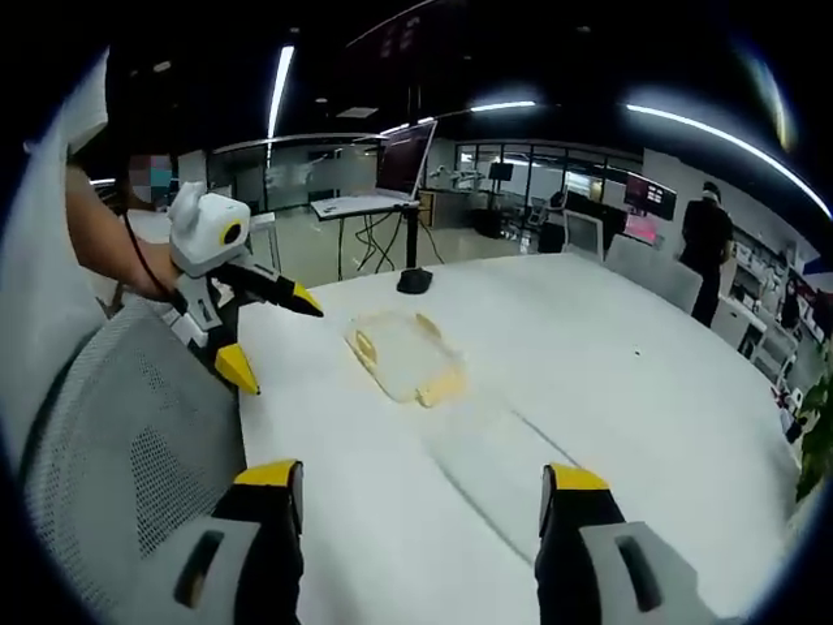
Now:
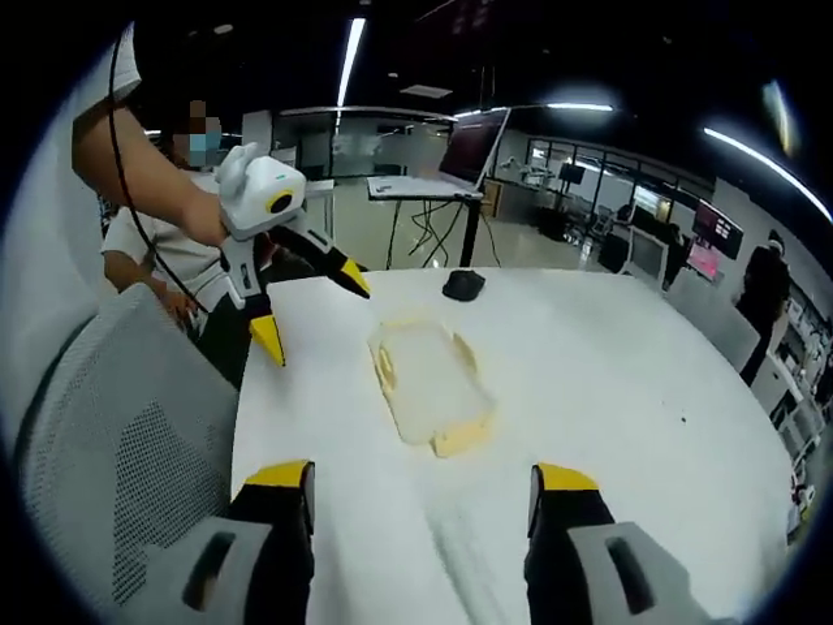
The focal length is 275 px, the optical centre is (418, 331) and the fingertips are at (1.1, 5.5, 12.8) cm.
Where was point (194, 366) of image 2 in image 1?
[195, 371]
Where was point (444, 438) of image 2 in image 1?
[427, 391]
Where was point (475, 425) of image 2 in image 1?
[451, 380]
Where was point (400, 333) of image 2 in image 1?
[370, 323]
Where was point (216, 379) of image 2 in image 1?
[215, 383]
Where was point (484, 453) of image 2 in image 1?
[465, 399]
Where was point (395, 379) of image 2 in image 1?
[375, 354]
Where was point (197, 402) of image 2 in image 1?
[201, 403]
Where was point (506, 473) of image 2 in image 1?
[488, 411]
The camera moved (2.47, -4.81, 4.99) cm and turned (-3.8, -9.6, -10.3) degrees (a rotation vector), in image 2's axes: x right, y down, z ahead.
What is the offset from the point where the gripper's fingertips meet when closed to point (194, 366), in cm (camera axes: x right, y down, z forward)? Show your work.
In image 1: (195, 371)
Lens distortion: noticeable, but triangulation still works here
Corrected for the turn = (195, 371) rotated by (3.8, 9.6, 10.3) degrees = (262, 317)
Disparity in x = 262 - 194 = 68 px
Pixels from centre = 262 - 418 = -156 px
Depth = (focal length * move right - pixels from centre * move ahead) / disparity = (275 * 2.47 - (-156) * 4.99) / 68 = (679.25 - (-778.44)) / 68 = 1457.69 / 68 = 21.4 cm
Right of the camera ≈ -23.3 cm
Down from the camera ≈ 3.7 cm
From the fingertips = (right, down, depth) - fingertips = (-23.3, 3.7, 21.4) - (1.1, 5.5, 12.8) = (-24.4, -1.8, 8.6) cm
Would the fingertips close on that exact spot? no
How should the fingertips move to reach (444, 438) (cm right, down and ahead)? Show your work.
In image 1: (427, 391)
Lens distortion: too large to triangulate
Depth ≈ 24.9 cm
Right of the camera ≈ 2.5 cm
Down from the camera ≈ 10.2 cm
From the fingertips = (right, down, depth) - fingertips = (2.5, 10.2, 24.9) - (1.1, 5.5, 12.8) = (1.4, 4.7, 12.1) cm
Would the fingertips close on that exact spot? no
